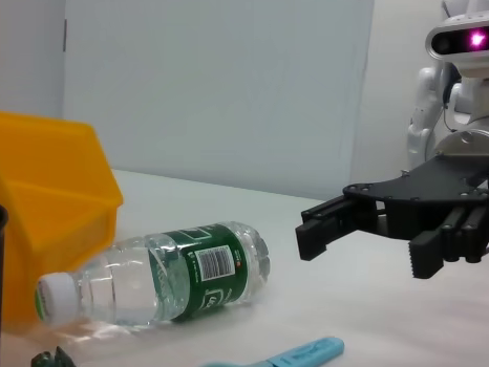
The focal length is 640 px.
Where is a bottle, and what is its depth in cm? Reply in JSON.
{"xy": [172, 276], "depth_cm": 43.7}
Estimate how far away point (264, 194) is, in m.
0.811
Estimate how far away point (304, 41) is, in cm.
80.5
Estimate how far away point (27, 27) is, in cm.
79.9
